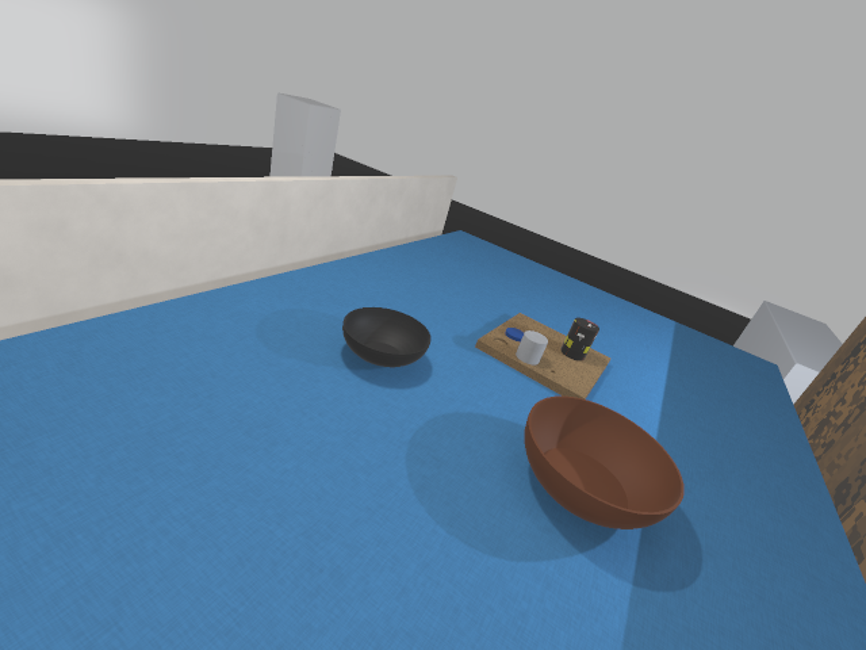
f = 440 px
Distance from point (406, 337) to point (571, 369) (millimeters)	274
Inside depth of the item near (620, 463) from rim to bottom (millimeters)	55
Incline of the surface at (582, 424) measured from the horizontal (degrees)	61
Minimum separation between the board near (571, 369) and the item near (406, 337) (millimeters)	112
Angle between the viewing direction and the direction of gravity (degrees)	63
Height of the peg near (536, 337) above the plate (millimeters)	39
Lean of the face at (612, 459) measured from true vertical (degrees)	46
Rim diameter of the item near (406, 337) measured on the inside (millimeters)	120
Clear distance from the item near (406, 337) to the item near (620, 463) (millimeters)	159
